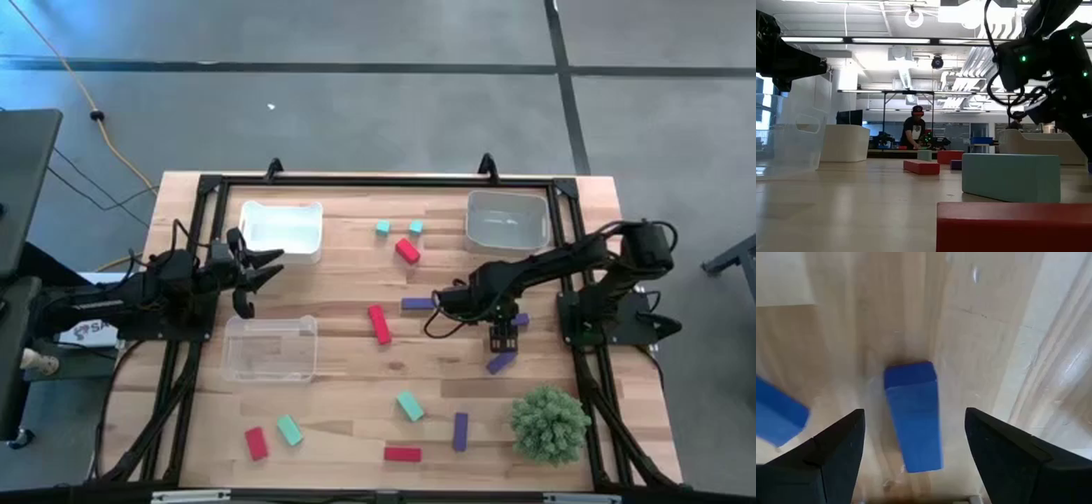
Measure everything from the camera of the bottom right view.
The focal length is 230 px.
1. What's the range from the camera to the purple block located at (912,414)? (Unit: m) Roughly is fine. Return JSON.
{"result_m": 0.11}
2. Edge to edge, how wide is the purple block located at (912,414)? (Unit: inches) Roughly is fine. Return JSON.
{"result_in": 1}
